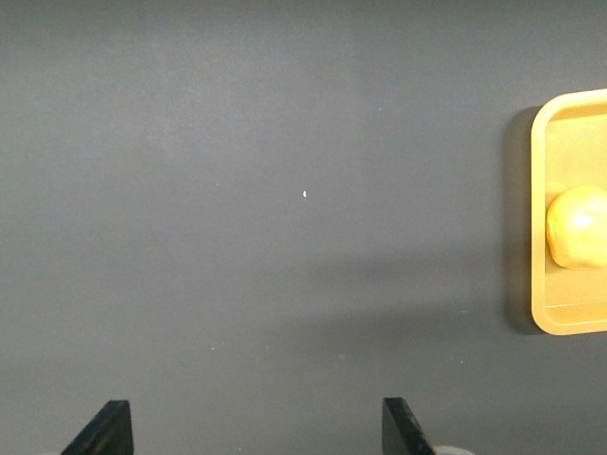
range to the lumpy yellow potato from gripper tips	431 mm.
